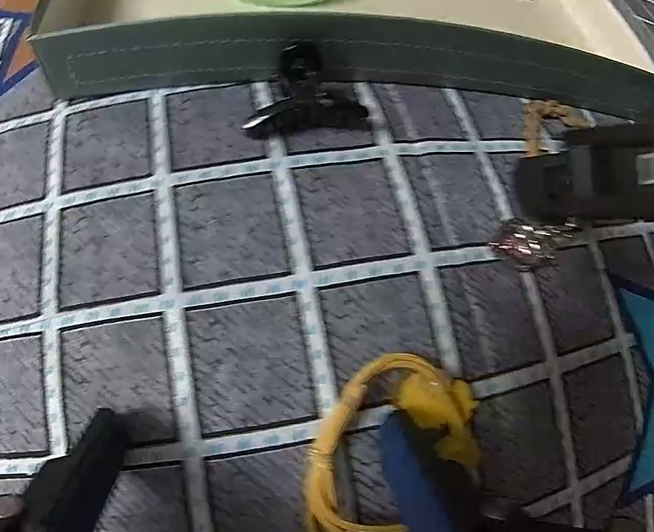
**Question:** Which lies at a shorter distance from the camera: pixel x=465, y=100 or pixel x=370, y=15? Tell me briefly.
**Answer:** The nearer to the camera, of pixel x=465, y=100 and pixel x=370, y=15, is pixel x=370, y=15.

**Question:** Is pixel x=121, y=326 further back in the scene than pixel x=230, y=88?
**Answer:** no

**Question:** What's the depth to pixel x=230, y=182? I need it in cm. Tell me briefly.
**Answer:** The distance from the camera to pixel x=230, y=182 is 14.7 centimeters.

**Question:** Pixel x=282, y=199 is how far from the camera? I need it in cm. Tell me briefly.
**Answer:** From the viewpoint of this photo, pixel x=282, y=199 is 14.7 centimeters away.

**Question:** Distance, pixel x=30, y=522 to pixel x=370, y=15? I need it in cm. Tell me briefly.
**Answer:** The real-world distance between pixel x=30, y=522 and pixel x=370, y=15 is approximately 16.8 centimeters.

**Question:** distance from camera to pixel x=30, y=522? I need it in cm. Tell me briefly.
**Answer:** From the lens, pixel x=30, y=522 is about 5.8 centimeters away.

